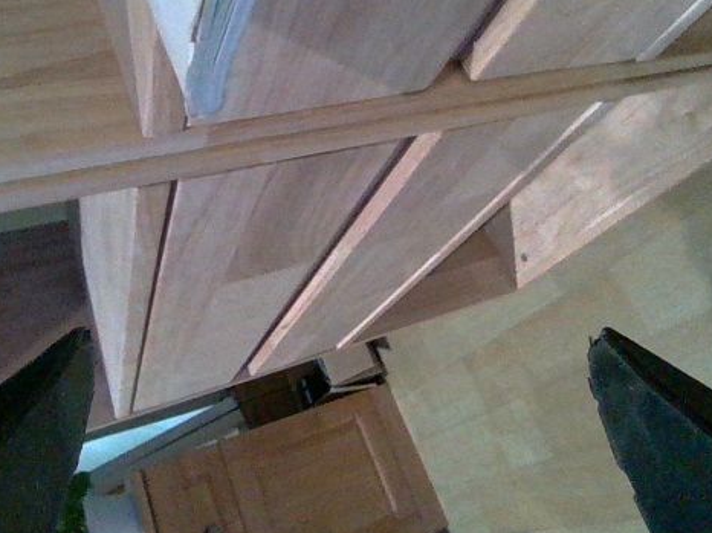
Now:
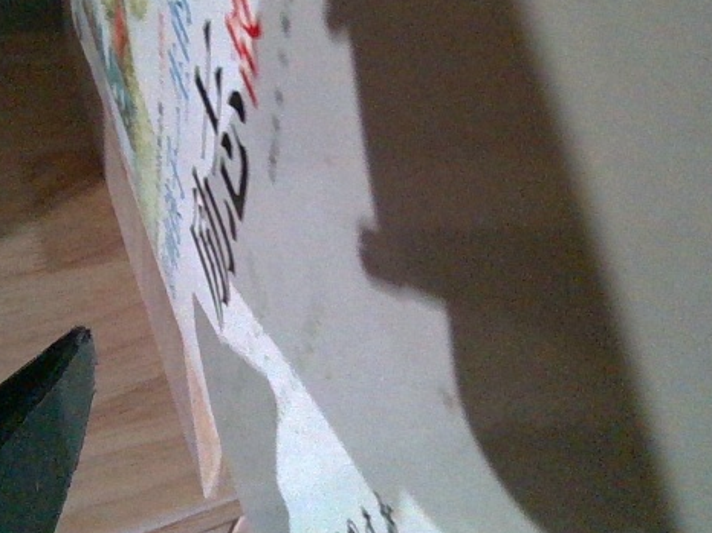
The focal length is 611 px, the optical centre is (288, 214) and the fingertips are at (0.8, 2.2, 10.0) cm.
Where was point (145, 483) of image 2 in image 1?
[90, 122]
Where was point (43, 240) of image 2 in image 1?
out of view
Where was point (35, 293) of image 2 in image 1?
out of view
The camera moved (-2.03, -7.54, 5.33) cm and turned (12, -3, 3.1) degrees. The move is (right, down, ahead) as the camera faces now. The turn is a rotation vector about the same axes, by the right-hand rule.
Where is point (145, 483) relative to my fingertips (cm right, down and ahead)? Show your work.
Match in image 1: (90, 122)
Lens distortion: small
Corrected for the turn = (90, 122) rotated by (-12, 3, -3.1) degrees = (125, 261)
Shift in y = 261 - 483 = -222 px
Pixels from centre = 261 - 214 = 47 px
Depth = (focal length * move down - pixels from centre * move ahead) / shift = (611 * (-7.54) - 47 * 5.33) / (-222) = (-4606.94 - 250.51) / (-222) = -4857.45 / (-222) = 21.9 cm
Right of the camera = (x - centre x) * depth / focal length = (145 - 288) * 21.9 / 611 = -5.1 cm
Down from the camera = (y - centre y) * depth / focal length = (483 - 214) * 21.9 / 611 = 9.6 cm
From the fingertips = (right, down, depth) - fingertips = (-5.1, 9.6, 21.9) - (0.8, 2.2, 10.0) = (-5.9, 7.4, 11.9) cm
Between the fingers? no
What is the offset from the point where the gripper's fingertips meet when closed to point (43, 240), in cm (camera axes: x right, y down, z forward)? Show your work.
Match in image 1: out of view, so can't triangulate
Estimated depth ~ 27.3 cm
Right of the camera = (x - centre x) * depth / focal length = (43 - 288) * 27.3 / 611 = -10.9 cm
Down from the camera = (y - centre y) * depth / focal length = (240 - 214) * 27.3 / 611 = 1.2 cm
From the fingertips = (right, down, depth) - fingertips = (-10.9, 1.2, 27.3) - (0.8, 2.2, 10.0) = (-11.7, -1.0, 17.3) cm
Between the fingers? no
